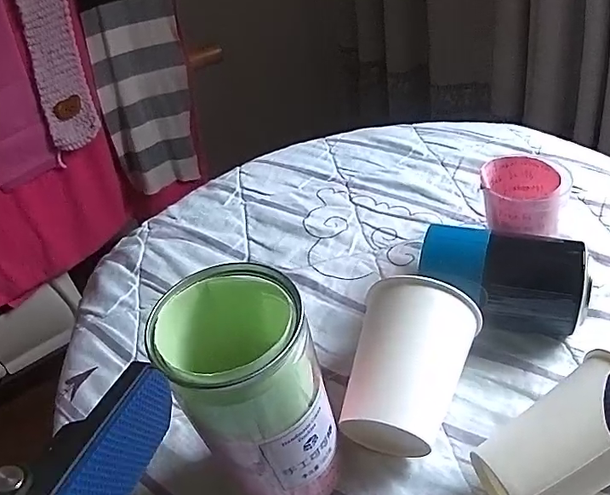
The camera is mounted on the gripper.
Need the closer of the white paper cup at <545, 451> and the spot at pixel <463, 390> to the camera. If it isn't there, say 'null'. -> The white paper cup at <545, 451>.
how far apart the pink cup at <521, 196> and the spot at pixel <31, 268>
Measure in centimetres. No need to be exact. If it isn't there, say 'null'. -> About 105 cm.
